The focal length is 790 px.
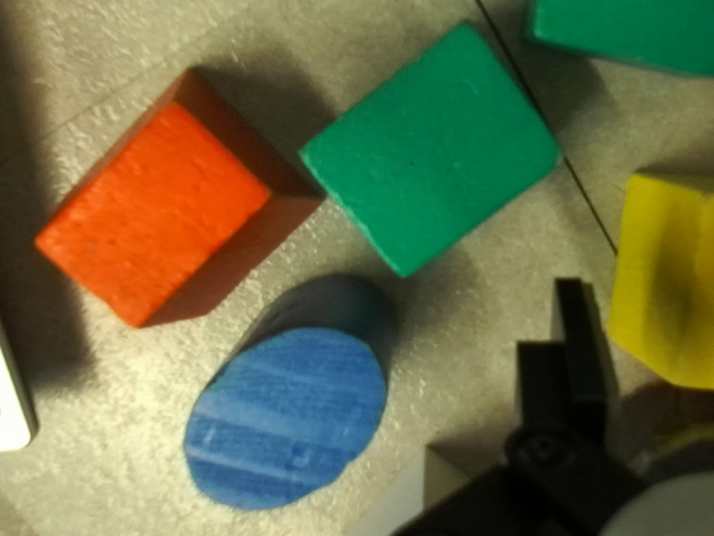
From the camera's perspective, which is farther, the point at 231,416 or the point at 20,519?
the point at 20,519

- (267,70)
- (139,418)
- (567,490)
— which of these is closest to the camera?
(567,490)

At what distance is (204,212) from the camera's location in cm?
15.9

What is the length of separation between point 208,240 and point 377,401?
0.150 ft

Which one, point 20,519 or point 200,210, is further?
point 20,519

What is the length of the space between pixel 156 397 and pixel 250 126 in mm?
71

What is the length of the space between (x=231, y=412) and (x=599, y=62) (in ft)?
0.358

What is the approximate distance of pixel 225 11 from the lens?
0.180 m

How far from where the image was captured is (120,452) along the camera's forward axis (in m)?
0.206

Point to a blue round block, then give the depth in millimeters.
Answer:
[286, 418], 155 millimeters

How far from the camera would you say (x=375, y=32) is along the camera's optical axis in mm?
177

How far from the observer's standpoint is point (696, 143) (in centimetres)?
17.4

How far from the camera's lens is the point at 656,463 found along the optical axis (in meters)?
0.162

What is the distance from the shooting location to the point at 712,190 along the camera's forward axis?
151 mm

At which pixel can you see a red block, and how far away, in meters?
[159, 207], 0.160 meters

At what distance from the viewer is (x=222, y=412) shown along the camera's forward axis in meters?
0.156

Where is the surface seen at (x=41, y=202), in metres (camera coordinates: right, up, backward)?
(-0.071, 0.015, -0.193)

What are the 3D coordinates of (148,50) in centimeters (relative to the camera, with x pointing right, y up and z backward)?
(-4.5, 4.8, -18.4)

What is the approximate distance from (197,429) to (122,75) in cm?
8.2
